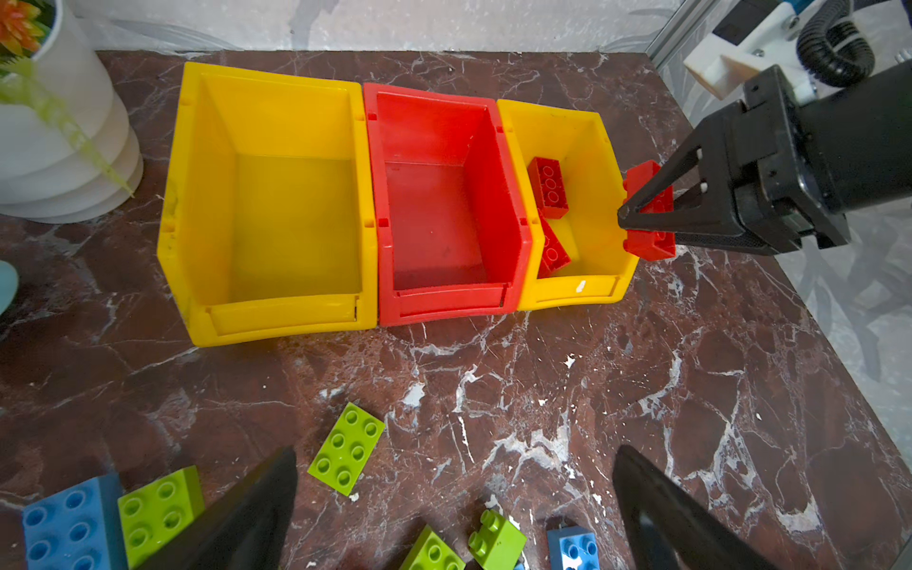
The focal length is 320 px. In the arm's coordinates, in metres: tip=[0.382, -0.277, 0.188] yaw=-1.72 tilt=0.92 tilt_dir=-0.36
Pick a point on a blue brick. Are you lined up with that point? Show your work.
Blue brick: pixel (74, 537)
Going straight down, the gripper lands at: (390, 449)
Gap right in the image ≈ -0.172 m
Gap up in the image ≈ -0.038 m
Image right, in the arm's axes = (cos(yaw), sin(yaw)) = (cos(-1.72), sin(-1.72)) = (-0.149, -0.989)
Image up, in the arm's axes = (-sin(yaw), cos(yaw)) = (0.989, -0.149)
Move = gap right × image right + gap up × image up = -0.172 × (-0.149, -0.989) + (-0.038) × (0.989, -0.149) = (-0.012, 0.176) m
Goal = tip + move = (0.382, -0.277) + (-0.012, 0.176) = (0.370, -0.101) m
Length of the move = √((-0.012)² + 0.176²) = 0.176 m
Lined up (within 0.02 m)? 0.176 ≥ 0.02, so no
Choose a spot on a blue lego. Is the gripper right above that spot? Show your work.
Blue lego: pixel (571, 543)
Going straight down, the gripper lands at: (390, 449)
Gap right in the image ≈ 0.138 m
Gap up in the image ≈ -0.062 m
Image right, in the arm's axes = (cos(yaw), sin(yaw)) = (cos(-1.72), sin(-1.72)) = (-0.149, -0.989)
Image up, in the arm's axes = (-sin(yaw), cos(yaw)) = (0.989, -0.149)
Move = gap right × image right + gap up × image up = 0.138 × (-0.149, -0.989) + (-0.062) × (0.989, -0.149) = (-0.082, -0.127) m
Goal = tip + move = (0.382, -0.277) + (-0.082, -0.127) = (0.300, -0.404) m
Length of the move = √((-0.082)² + (-0.127)²) = 0.151 m
Lined up (within 0.02 m)? 0.151 ≥ 0.02, so no
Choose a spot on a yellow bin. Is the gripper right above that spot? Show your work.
Yellow bin: pixel (267, 234)
Going straight down, the gripper lands at: (390, 449)
Gap right in the image ≈ -0.117 m
Gap up in the image ≈ 0.157 m
Image right, in the arm's axes = (cos(yaw), sin(yaw)) = (cos(-1.72), sin(-1.72)) = (-0.149, -0.989)
Image up, in the arm's axes = (-sin(yaw), cos(yaw)) = (0.989, -0.149)
Move = gap right × image right + gap up × image up = -0.117 × (-0.149, -0.989) + 0.157 × (0.989, -0.149) = (0.173, 0.092) m
Goal = tip + move = (0.382, -0.277) + (0.173, 0.092) = (0.555, -0.185) m
Length of the move = √(0.173² + 0.092²) = 0.196 m
Lined up (within 0.02 m)? 0.196 ≥ 0.02, so no
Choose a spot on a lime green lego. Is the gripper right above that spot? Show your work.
Lime green lego: pixel (159, 509)
Going straight down, the gripper lands at: (390, 449)
Gap right in the image ≈ -0.134 m
Gap up in the image ≈ -0.027 m
Image right, in the arm's axes = (cos(yaw), sin(yaw)) = (cos(-1.72), sin(-1.72)) = (-0.149, -0.989)
Image up, in the arm's axes = (-sin(yaw), cos(yaw)) = (0.989, -0.149)
Move = gap right × image right + gap up × image up = -0.134 × (-0.149, -0.989) + (-0.027) × (0.989, -0.149) = (-0.007, 0.137) m
Goal = tip + move = (0.382, -0.277) + (-0.007, 0.137) = (0.375, -0.140) m
Length of the move = √((-0.007)² + 0.137²) = 0.137 m
Lined up (within 0.02 m)? 0.137 ≥ 0.02, so no
